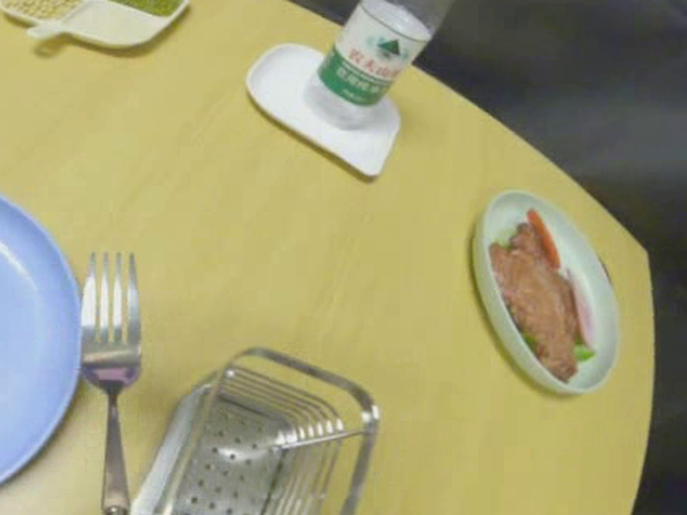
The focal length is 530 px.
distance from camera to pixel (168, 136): 0.38 m
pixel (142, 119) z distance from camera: 0.37 m
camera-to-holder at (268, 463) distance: 0.29 m
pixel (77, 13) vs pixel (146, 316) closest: pixel (146, 316)
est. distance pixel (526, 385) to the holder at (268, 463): 0.25 m
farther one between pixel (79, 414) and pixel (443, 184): pixel (443, 184)
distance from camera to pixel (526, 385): 0.43 m
